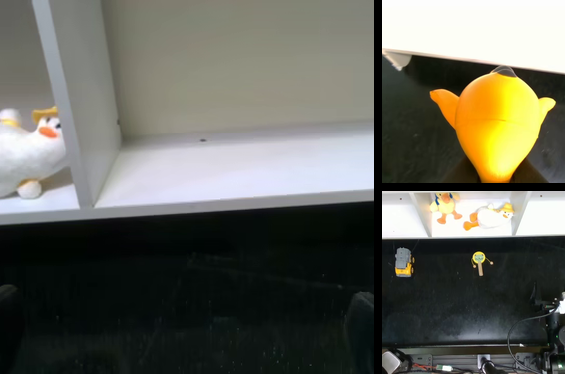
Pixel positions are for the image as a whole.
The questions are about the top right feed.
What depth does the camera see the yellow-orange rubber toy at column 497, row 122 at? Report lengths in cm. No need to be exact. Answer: About 7 cm.
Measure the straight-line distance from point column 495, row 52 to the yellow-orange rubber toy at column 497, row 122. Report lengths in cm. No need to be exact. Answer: About 21 cm.
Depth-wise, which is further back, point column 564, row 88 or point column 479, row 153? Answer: Point column 564, row 88.
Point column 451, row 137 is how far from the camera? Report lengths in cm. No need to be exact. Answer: About 32 cm.
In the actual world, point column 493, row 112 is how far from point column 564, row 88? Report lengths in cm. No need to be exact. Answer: About 31 cm.
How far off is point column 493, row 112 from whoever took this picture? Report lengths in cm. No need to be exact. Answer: About 7 cm.
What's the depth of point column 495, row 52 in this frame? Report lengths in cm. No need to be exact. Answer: About 26 cm.
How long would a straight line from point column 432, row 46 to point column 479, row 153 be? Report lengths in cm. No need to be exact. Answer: About 25 cm.
